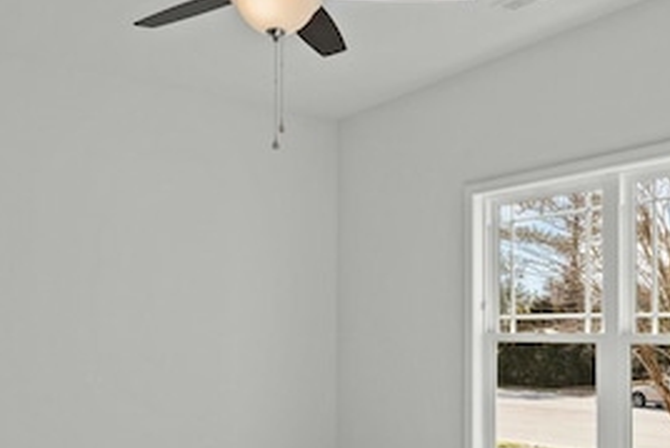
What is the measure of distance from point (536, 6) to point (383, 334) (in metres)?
2.12

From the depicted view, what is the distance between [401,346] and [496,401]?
707mm

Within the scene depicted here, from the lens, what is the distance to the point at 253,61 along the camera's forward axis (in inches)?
170

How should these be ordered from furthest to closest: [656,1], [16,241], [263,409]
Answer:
[263,409] > [16,241] > [656,1]

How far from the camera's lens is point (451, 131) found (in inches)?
177

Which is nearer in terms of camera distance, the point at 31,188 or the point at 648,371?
the point at 648,371

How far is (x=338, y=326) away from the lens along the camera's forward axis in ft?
17.3

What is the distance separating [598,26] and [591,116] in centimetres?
39

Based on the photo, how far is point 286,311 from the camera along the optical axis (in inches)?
200

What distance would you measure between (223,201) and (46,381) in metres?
1.49

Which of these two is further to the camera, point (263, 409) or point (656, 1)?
point (263, 409)

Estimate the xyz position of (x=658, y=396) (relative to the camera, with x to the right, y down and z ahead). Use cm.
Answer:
(143, 77, 352)

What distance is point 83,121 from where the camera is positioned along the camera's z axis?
14.5 ft

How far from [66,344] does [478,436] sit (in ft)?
7.44

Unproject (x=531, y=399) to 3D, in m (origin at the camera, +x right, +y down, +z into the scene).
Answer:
(1.01, 0.91, 4.06)

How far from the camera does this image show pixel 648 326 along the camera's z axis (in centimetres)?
361

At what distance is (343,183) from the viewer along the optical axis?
17.5 ft

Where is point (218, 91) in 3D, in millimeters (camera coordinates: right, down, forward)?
(-689, -758, 4841)

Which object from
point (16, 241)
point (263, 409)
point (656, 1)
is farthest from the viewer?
point (263, 409)

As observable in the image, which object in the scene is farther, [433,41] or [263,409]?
[263,409]

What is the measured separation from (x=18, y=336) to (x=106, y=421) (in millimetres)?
664

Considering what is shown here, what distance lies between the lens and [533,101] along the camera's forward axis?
4.03 metres

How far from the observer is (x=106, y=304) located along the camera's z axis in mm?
4381
